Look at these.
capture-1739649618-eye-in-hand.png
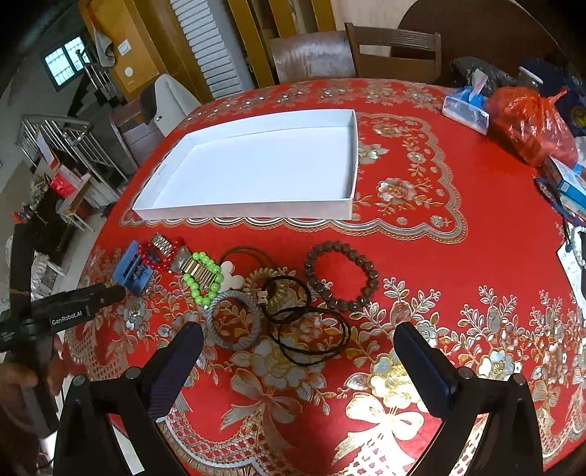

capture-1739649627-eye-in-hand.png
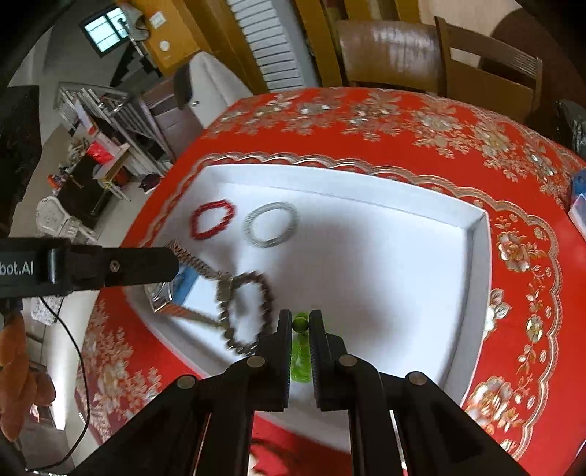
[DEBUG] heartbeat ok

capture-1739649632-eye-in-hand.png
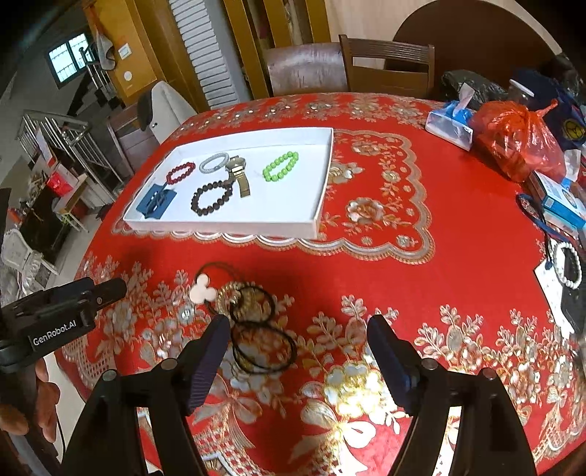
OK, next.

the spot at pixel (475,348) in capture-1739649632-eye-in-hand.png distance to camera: 160 millimetres
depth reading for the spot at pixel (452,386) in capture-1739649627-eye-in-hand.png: 115 millimetres
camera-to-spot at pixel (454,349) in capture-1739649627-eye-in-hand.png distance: 136 millimetres
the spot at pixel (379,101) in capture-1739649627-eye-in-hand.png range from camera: 304 millimetres
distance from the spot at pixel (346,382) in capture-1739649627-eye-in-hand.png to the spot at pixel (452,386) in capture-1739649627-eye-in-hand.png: 116 millimetres
